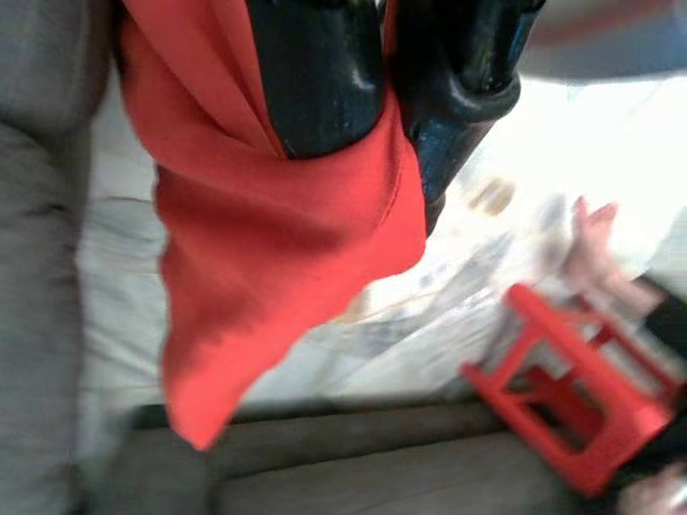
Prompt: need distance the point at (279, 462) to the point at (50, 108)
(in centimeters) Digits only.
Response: 80.8

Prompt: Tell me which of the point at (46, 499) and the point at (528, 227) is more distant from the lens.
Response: point at (528, 227)

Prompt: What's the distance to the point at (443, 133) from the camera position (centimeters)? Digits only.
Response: 6.0

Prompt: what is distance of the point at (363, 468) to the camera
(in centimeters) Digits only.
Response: 89.3

